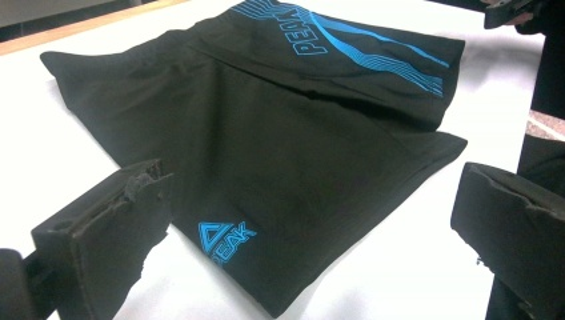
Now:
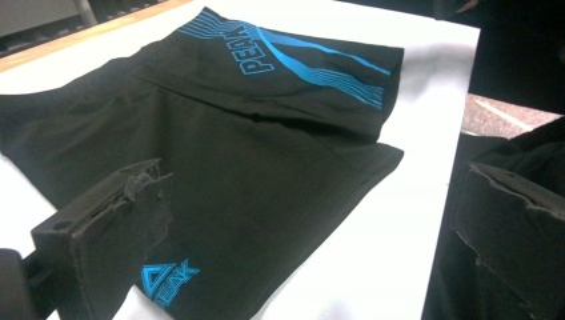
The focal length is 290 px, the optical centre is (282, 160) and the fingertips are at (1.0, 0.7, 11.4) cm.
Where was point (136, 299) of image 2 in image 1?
[192, 255]
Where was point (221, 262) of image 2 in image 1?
[278, 228]
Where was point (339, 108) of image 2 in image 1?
[398, 93]
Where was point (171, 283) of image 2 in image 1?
[229, 241]
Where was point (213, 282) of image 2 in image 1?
[269, 247]
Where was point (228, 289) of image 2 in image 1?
[284, 255]
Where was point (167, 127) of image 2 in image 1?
[221, 97]
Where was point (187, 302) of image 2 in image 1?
[244, 262]
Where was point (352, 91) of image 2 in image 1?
[411, 77]
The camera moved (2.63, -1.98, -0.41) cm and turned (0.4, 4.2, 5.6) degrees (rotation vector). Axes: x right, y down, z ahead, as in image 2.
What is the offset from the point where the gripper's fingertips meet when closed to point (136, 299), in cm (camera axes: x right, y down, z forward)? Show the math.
In image 1: (192, 255)
Lens distortion: small
With the camera's turn undone = (192, 255) rotated by (-0.4, -4.2, -5.6) degrees = (178, 269)
Parallax in x = 178 − 136 = 42 px
Pixels from centre = 178 − 282 = -104 px
Depth = (focal length × move right − pixels from centre × move ahead) / parallax = (290 × 2.63 − (-104) × (-0.41)) / 42 = (762.7 − 42.64) / 42 = 720.06 / 42 = 17.1 cm
Right of the camera = (x − centre x) × depth / focal length = (136 − 282) × 17.1 / 290 = -8.6 cm
Down from the camera = (y − centre y) × depth / focal length = (299 − 160) × 17.1 / 290 = 8.2 cm
Offset = (right, down, depth) − fingertips = (-8.6, 8.2, 17.1) − (1.0, 0.7, 11.4) = (-9.6, 7.5, 5.7) cm
If I closed now, would that point be between the fingertips? no
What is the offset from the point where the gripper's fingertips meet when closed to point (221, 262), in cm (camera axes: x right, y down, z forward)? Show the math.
In image 1: (278, 228)
Lens distortion: small
With the camera's turn undone = (278, 228) rotated by (-0.4, -4.2, -5.6) degrees = (263, 231)
Parallax in x = 263 − 221 = 42 px
Pixels from centre = 263 − 282 = -19 px
Depth = (focal length × move right − pixels from centre × move ahead) / parallax = (290 × 2.63 − (-19) × (-0.41)) / 42 = (762.7 − 7.79) / 42 = 754.91 / 42 = 18.0 cm
Right of the camera = (x − centre x) × depth / focal length = (221 − 282) × 18.0 / 290 = -3.8 cm
Down from the camera = (y − centre y) × depth / focal length = (262 − 160) × 18.0 / 290 = 6.3 cm
Offset = (right, down, depth) − fingertips = (-3.8, 6.3, 18.0) − (1.0, 0.7, 11.4) = (-4.8, 5.6, 6.6) cm
If I closed now, would that point be between the fingertips? no
